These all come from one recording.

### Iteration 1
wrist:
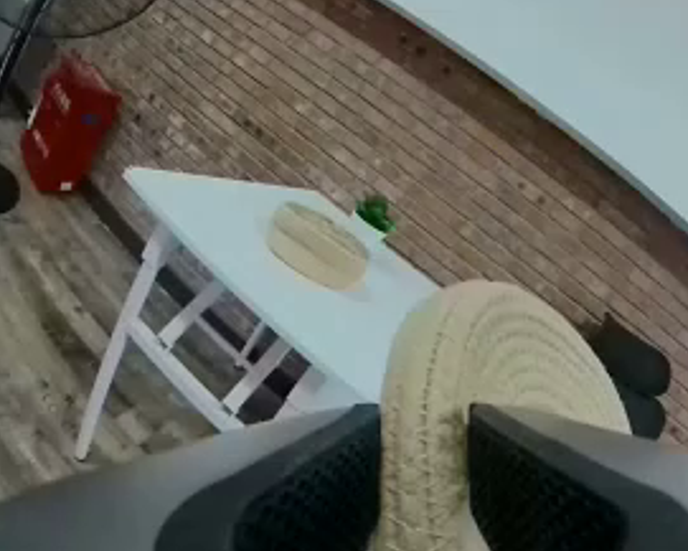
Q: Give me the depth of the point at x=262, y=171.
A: 56.0 inches
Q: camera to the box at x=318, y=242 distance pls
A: 27.9 inches

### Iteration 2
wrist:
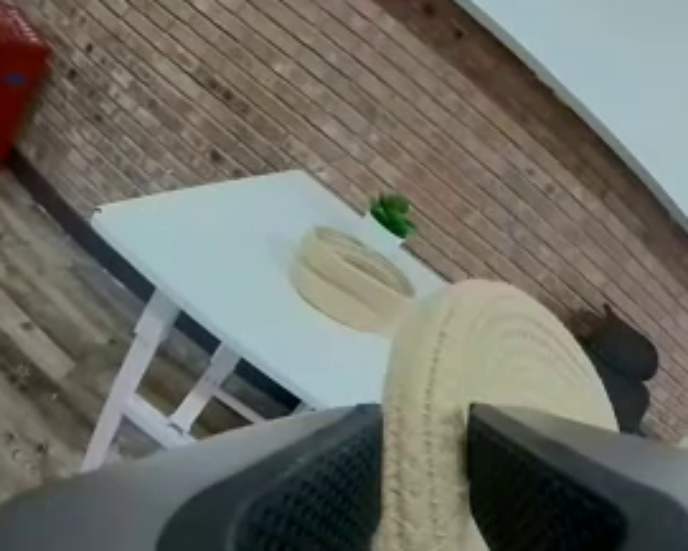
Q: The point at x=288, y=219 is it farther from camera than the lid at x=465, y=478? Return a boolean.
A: true
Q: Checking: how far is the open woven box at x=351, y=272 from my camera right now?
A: 21.9 inches
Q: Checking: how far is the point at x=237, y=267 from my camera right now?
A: 21.2 inches

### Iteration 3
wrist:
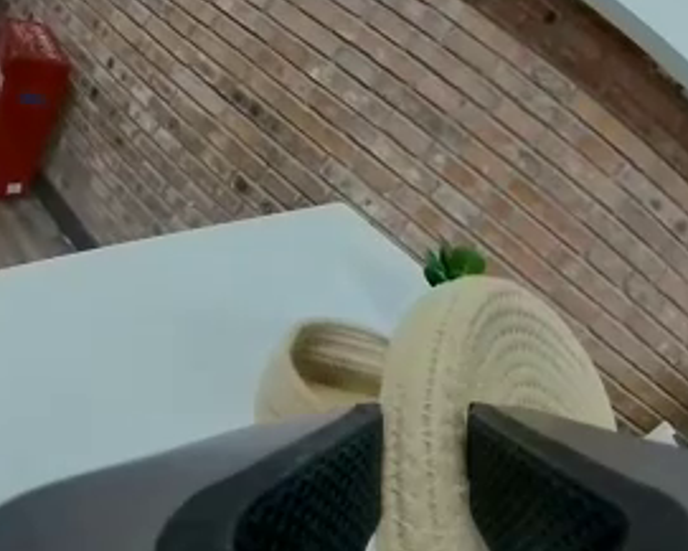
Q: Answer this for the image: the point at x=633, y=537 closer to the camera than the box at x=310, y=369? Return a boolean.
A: true
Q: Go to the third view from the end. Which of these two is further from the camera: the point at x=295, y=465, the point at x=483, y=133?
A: the point at x=483, y=133
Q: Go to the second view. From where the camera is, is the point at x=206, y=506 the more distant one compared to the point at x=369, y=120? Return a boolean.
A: false
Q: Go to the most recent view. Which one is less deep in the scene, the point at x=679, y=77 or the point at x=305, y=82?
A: the point at x=679, y=77
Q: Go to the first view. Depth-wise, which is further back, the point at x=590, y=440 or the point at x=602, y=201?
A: the point at x=602, y=201
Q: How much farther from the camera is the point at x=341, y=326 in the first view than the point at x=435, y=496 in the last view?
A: 22.1 inches
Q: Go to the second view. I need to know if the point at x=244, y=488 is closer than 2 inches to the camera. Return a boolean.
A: false
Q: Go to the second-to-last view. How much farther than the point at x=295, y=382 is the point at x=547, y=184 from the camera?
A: 24.7 inches
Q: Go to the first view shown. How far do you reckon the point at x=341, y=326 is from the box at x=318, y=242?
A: 6.3 inches
